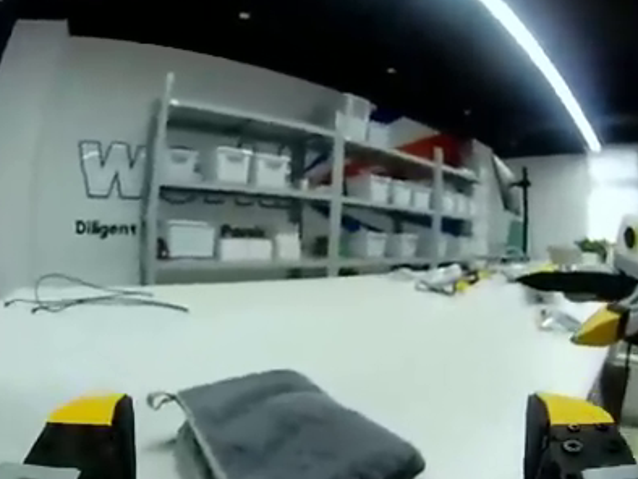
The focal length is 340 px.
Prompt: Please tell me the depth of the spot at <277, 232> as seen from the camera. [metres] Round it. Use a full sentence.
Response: The spot at <277, 232> has a depth from the camera of 3.20 metres.

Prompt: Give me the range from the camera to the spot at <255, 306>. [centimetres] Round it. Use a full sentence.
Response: Seen from the camera, the spot at <255, 306> lies at a depth of 94 centimetres.

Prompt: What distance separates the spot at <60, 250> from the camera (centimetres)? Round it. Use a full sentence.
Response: The z-distance from the camera to the spot at <60, 250> is 213 centimetres.

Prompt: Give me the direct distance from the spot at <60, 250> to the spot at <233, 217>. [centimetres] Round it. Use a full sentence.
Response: The Euclidean distance from the spot at <60, 250> to the spot at <233, 217> measures 157 centimetres.

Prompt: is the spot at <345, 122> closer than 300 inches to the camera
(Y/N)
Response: Y

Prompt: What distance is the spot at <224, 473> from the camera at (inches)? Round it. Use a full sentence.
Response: The depth of the spot at <224, 473> is 8 inches.

